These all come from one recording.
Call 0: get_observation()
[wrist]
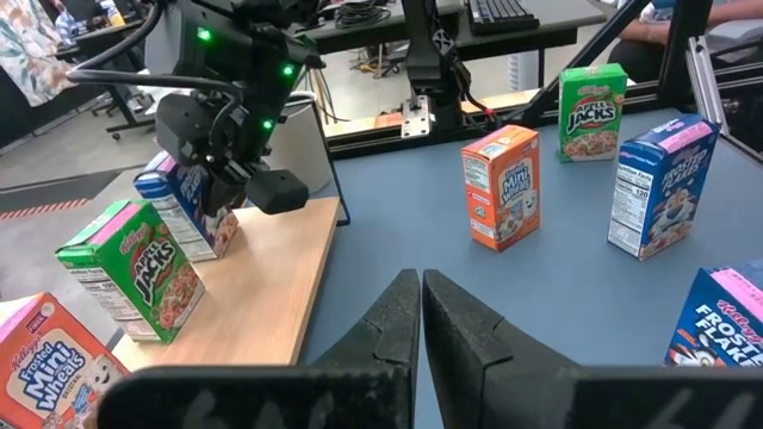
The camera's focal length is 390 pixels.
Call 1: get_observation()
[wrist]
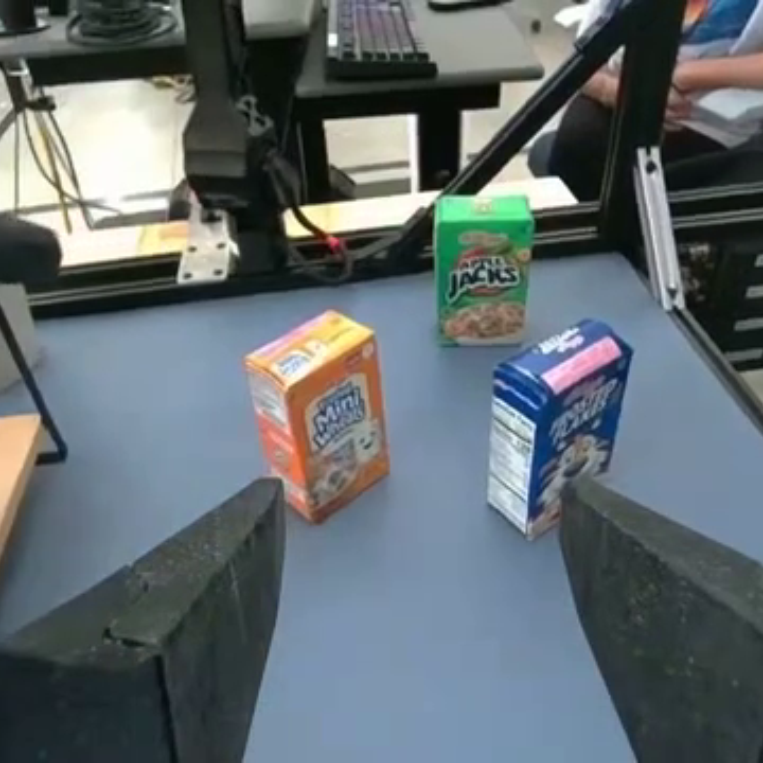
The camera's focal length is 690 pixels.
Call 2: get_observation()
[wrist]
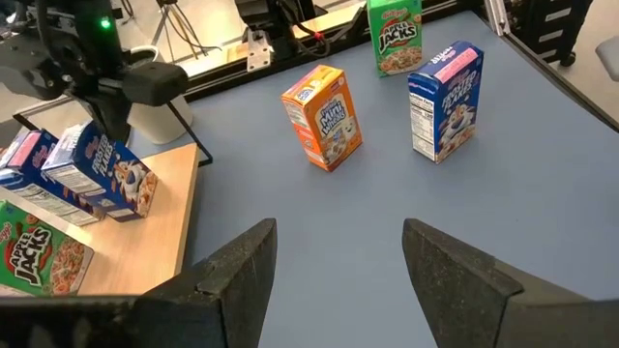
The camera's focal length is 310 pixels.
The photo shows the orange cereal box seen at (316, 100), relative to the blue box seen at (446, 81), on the left.
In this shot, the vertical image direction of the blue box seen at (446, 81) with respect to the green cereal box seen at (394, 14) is down.
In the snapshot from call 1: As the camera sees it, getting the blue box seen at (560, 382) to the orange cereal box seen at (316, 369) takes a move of 5 inches to the left, 0 inches up and 1 inch forward.
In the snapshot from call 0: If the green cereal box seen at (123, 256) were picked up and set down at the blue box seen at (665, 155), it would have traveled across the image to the right.
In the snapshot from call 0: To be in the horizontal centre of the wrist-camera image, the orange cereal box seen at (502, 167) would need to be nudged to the left.
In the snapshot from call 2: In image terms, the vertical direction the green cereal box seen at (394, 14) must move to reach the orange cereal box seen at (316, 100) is down.
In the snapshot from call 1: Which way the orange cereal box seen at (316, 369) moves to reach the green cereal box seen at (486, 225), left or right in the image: right.
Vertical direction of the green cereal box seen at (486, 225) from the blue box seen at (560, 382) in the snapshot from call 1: up
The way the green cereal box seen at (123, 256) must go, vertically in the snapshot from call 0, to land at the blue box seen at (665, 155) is up.
